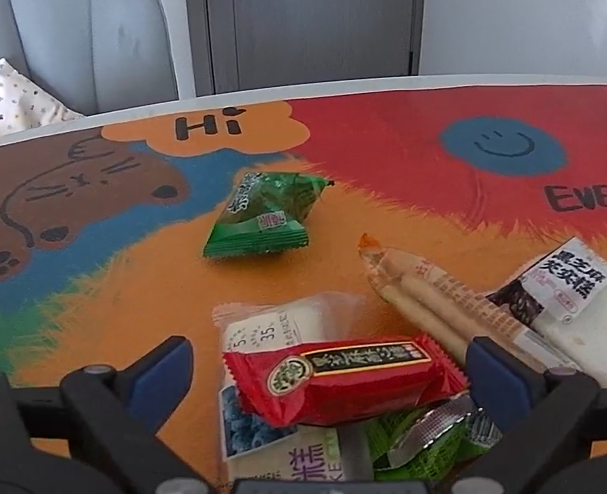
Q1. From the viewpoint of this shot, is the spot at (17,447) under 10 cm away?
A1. Yes

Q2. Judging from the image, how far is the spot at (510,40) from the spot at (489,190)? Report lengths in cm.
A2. Approx. 113.4 cm

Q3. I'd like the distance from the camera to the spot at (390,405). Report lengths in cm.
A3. Approx. 14.1 cm

